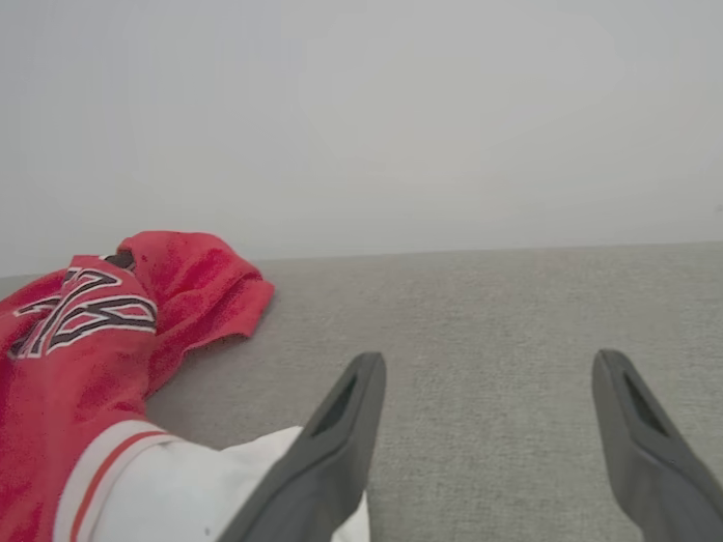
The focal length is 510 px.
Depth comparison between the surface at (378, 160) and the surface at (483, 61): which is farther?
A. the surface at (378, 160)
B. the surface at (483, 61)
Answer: A
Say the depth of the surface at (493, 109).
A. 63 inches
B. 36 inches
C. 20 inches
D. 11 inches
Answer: C
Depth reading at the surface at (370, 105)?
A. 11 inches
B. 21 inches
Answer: B
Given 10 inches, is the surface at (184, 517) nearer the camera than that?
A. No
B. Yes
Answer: B
